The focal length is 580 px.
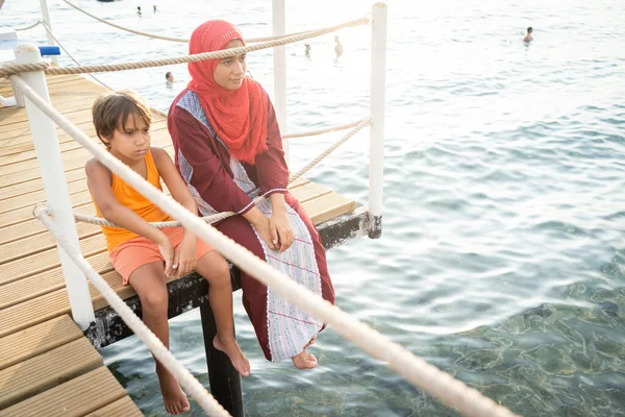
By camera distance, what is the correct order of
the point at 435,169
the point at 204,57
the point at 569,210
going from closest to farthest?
1. the point at 204,57
2. the point at 569,210
3. the point at 435,169

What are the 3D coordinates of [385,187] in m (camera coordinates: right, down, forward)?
(1.10, -0.32, 8.70)

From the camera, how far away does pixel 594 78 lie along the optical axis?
46.5ft

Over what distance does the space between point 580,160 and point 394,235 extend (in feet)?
13.2

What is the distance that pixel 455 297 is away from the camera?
6047mm

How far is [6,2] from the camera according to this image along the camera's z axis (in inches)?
1250

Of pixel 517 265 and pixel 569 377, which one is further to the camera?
pixel 517 265

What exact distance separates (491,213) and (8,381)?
653 centimetres

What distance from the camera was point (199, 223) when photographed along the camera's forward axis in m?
1.33

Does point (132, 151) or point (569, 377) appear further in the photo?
point (569, 377)

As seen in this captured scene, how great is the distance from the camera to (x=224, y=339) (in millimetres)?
2846

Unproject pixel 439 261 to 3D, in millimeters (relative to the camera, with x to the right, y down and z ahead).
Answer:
(1457, 606, 6684)

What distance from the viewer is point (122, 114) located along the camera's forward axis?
8.54ft

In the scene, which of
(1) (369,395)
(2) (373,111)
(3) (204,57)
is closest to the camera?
(3) (204,57)

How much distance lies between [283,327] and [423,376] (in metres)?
1.95

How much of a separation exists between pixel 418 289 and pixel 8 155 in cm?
413

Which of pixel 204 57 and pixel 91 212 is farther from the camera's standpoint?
pixel 91 212

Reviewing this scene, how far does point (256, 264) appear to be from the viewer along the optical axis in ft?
3.84

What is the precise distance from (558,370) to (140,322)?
13.9 feet

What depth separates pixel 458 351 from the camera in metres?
5.30

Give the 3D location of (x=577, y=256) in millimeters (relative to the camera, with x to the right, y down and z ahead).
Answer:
(3059, 559, 6699)

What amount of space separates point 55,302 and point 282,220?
115 centimetres

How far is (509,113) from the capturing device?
39.0 ft
